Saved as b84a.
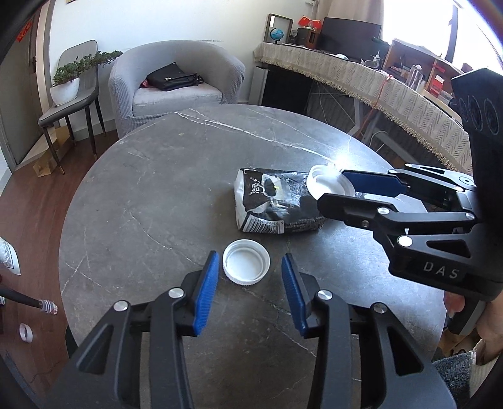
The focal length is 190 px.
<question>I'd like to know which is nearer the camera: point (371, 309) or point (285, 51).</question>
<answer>point (371, 309)</answer>
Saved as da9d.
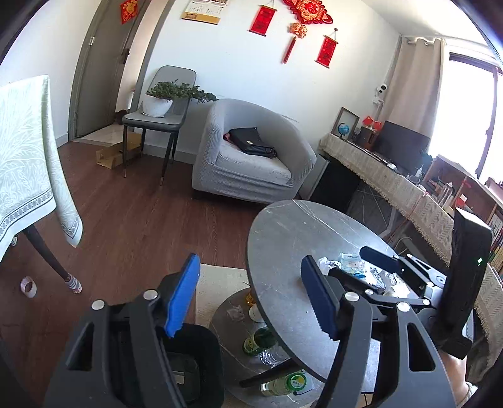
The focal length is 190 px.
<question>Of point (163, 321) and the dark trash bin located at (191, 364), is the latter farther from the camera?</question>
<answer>Yes.</answer>
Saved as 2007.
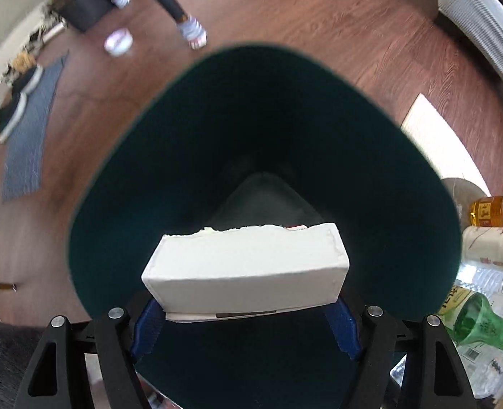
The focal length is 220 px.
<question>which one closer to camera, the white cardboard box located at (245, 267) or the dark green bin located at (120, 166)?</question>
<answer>white cardboard box</answer>
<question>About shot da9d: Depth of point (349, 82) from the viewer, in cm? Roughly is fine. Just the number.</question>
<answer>138</answer>
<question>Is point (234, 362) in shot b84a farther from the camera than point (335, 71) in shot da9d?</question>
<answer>No.</answer>
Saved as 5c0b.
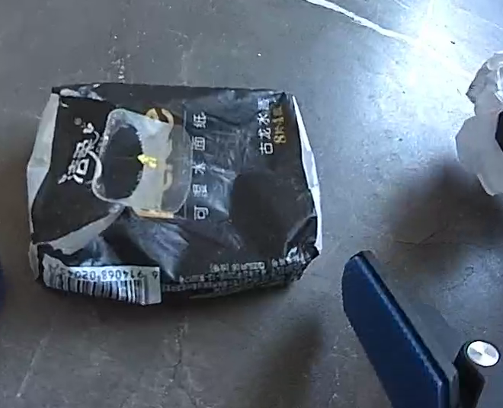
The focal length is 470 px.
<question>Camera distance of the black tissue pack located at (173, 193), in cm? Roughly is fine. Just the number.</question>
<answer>11</answer>
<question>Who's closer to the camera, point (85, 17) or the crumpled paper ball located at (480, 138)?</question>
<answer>crumpled paper ball located at (480, 138)</answer>
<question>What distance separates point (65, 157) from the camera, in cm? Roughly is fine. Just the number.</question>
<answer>11</answer>
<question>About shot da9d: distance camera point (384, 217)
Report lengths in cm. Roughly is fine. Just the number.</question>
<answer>136</answer>
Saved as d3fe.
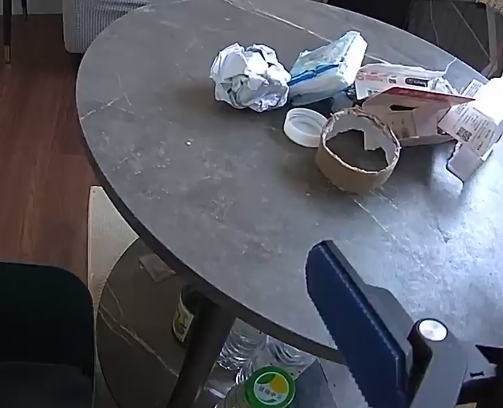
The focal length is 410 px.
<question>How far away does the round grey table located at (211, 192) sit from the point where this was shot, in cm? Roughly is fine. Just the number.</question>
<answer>21</answer>
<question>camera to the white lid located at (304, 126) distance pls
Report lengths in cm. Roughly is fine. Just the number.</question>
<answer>27</answer>
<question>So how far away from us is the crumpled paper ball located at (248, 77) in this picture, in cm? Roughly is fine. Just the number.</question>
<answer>25</answer>
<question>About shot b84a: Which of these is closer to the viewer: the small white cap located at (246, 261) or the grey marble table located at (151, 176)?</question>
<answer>small white cap</answer>
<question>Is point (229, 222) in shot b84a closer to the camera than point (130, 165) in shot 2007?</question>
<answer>No.</answer>
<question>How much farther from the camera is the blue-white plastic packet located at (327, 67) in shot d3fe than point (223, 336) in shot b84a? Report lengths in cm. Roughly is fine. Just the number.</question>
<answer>17</answer>
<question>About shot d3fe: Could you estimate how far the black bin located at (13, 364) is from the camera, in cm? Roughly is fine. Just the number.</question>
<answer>54</answer>
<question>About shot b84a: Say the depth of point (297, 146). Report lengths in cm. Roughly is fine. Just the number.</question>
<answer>26</answer>
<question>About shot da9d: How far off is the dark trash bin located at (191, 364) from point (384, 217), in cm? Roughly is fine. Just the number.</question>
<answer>167</answer>
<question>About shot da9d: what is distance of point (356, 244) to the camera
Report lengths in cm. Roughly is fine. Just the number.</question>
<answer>41</answer>
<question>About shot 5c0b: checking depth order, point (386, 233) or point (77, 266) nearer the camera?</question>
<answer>point (77, 266)</answer>
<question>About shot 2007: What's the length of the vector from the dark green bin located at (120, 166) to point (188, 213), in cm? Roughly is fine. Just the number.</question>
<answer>16</answer>
